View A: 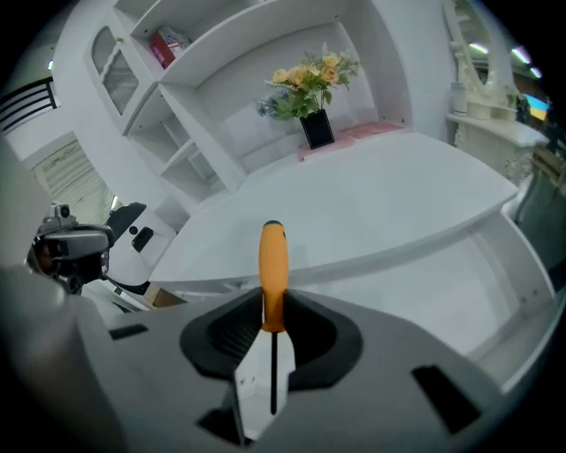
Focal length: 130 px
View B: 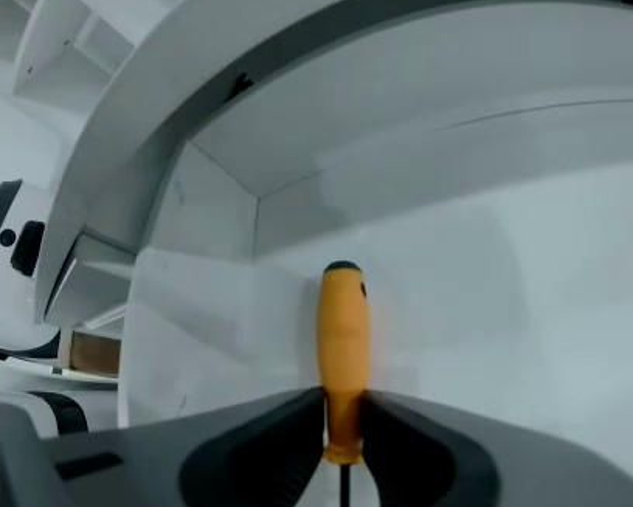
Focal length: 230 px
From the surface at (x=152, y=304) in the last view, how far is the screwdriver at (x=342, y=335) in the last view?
10.1 cm.
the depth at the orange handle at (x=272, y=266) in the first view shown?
11.8 cm.
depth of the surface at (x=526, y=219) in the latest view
9.9 cm.
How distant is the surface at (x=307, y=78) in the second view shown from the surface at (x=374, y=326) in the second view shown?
15.5 cm.
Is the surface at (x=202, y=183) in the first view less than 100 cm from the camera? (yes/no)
Yes.
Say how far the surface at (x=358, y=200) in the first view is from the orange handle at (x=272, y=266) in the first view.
17.8 cm.
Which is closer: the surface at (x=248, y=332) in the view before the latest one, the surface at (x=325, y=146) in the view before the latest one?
The surface at (x=248, y=332) in the view before the latest one.
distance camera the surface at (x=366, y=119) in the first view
44.4 cm.
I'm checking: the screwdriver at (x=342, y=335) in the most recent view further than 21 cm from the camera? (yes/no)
No.
